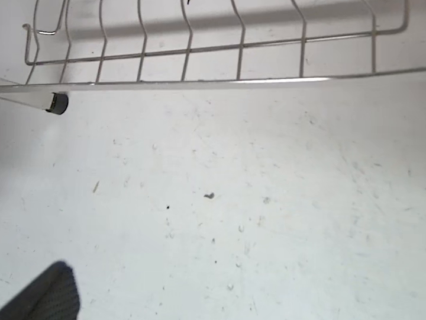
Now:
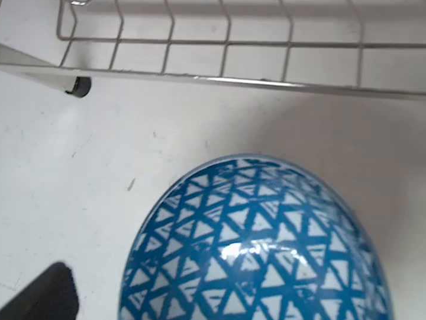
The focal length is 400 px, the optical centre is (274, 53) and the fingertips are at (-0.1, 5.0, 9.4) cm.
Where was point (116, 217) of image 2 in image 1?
[84, 216]
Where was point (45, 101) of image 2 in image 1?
[34, 120]
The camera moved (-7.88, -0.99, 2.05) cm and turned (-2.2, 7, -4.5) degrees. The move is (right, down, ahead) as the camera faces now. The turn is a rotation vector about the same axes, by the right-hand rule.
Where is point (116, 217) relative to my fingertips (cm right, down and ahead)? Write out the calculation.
Match in image 1: (84, 216)
Lens distortion: small
With the camera's turn undone = (84, 216) rotated by (2.2, -7, 4.5) degrees = (11, 191)
Disparity in x = 11 - 116 = -105 px
Pixels from centre = 11 - 274 = -263 px
Depth = (focal length · move right - pixels from centre · move ahead) / disparity = (400 · (-7.88) - (-263) · 2.05) / (-105) = (-3152 - (-539.15)) / (-105) = -2612.85 / (-105) = 24.9 cm
Right of the camera ≈ -9.9 cm
Down from the camera ≈ 9.6 cm
From the fingertips = (right, down, depth) - fingertips = (-9.9, 9.6, 24.9) - (-0.1, 5.0, 9.4) = (-9.8, 4.6, 15.5) cm
Between the fingers? no
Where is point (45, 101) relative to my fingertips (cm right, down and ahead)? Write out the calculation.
Match in image 1: (34, 120)
Lens distortion: small
With the camera's turn undone = (34, 120) rotated by (2.2, -7, 4.5) degrees = (-41, 87)
Disparity in x = -41 - 45 = -86 px
Pixels from centre = -41 - 274 = -315 px
Depth = (focal length · move right - pixels from centre · move ahead) / disparity = (400 · (-7.88) - (-315) · 2.05) / (-86) = (-3152 - (-645.75)) / (-86) = -2506.25 / (-86) = 29.1 cm
Right of the camera ≈ -16.8 cm
Down from the camera ≈ 3.3 cm
From the fingertips = (right, down, depth) - fingertips = (-16.8, 3.3, 29.1) - (-0.1, 5.0, 9.4) = (-16.7, -1.7, 19.7) cm
Between the fingers? no
